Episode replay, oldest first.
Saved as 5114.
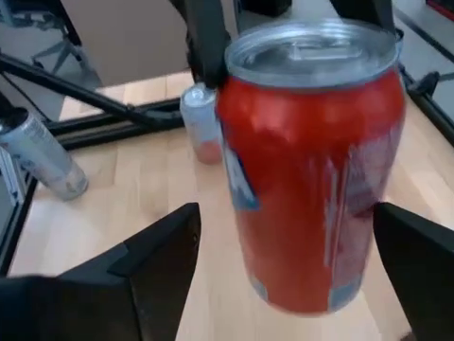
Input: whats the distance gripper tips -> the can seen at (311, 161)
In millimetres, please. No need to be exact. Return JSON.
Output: {"answer_mm": 33}
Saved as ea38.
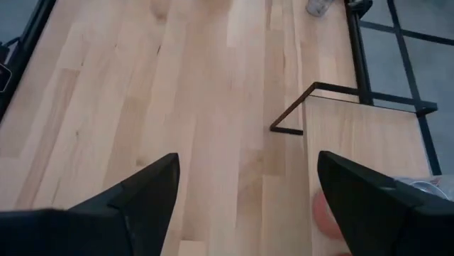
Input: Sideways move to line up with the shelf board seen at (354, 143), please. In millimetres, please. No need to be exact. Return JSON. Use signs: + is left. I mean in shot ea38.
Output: {"left_mm": -176}
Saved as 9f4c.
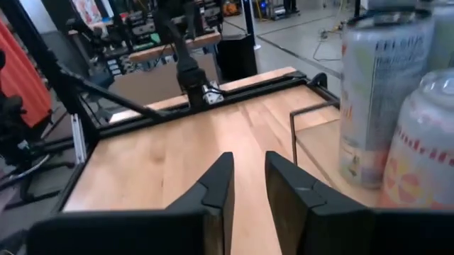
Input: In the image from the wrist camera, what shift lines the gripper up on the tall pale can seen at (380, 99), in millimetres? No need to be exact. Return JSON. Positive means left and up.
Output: {"left_mm": -106, "up_mm": 15}
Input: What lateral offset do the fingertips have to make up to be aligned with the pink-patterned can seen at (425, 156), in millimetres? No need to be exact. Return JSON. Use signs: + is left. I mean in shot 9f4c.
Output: {"left_mm": -103}
